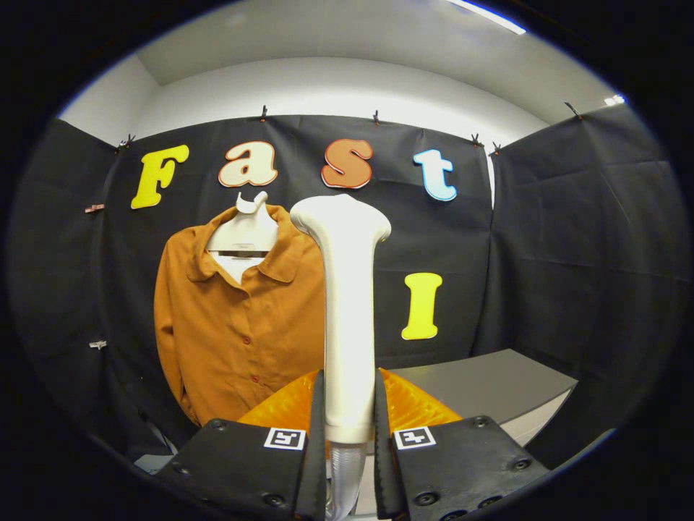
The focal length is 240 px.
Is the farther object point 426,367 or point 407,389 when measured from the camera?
point 426,367

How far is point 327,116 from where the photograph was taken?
2.899ft

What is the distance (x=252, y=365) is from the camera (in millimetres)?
389

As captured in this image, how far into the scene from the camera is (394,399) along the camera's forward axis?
3.65 inches

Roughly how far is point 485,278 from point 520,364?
0.62m

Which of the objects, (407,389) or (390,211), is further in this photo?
(390,211)

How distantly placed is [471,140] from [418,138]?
0.37 meters

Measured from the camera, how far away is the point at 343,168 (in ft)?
2.89

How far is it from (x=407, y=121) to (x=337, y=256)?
46.46 inches

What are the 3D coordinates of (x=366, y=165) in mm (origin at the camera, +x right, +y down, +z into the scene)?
(79, -447, 895)

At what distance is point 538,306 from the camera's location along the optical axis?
69.7 centimetres

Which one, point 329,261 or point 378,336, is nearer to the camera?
point 329,261

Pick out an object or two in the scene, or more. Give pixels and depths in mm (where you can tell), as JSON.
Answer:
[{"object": "grey tabletop", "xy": [491, 386], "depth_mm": 392}, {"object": "white garment steamer", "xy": [346, 310], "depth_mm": 126}, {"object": "orange-brown buttoned shirt", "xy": [238, 325], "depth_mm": 395}, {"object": "white hanger", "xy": [243, 232]}]

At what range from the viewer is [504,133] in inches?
41.65

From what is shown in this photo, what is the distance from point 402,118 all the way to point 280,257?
104.6 cm

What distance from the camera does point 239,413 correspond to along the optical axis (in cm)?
37.3

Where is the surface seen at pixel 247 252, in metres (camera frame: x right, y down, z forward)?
(-0.194, -0.018, 0.434)

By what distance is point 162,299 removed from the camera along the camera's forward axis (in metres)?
0.38
